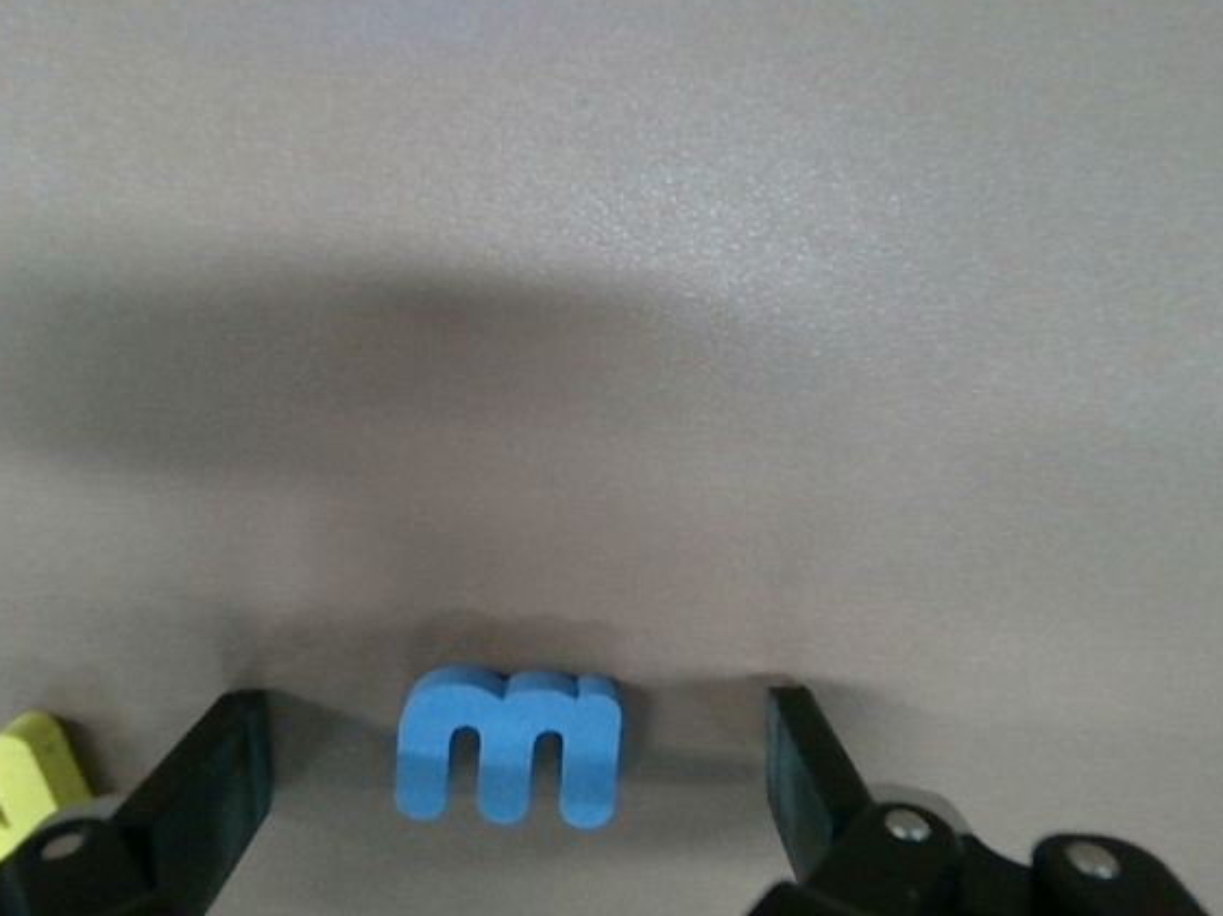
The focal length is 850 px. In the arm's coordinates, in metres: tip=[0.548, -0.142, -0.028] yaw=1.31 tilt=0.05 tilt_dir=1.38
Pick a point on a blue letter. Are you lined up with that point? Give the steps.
Blue letter: at (524, 707)
Going straight down, the gripper lands at: (521, 703)
Offset right in the picture: about 0.001 m
Offset up in the picture: about 0.014 m
Picture right, in the arm's axes = (cos(yaw), sin(yaw)) = (cos(1.31), sin(1.31)) = (0.258, 0.966)
Picture up, in the arm's axes = (-sin(yaw), cos(yaw)) = (-0.966, 0.258)
Move = offset right * picture right + offset up * picture up = 0.001 * (0.258, 0.966) + 0.014 * (-0.966, 0.258) = (-0.013, 0.005) m
Goal = tip + move = (0.548, -0.142) + (-0.013, 0.005) = (0.535, -0.137) m
Length of the move = sqrt((-0.013)^2 + 0.005^2) = 0.014 m
Lined up (within 0.02 m)? 0.014 < 0.02, so yes
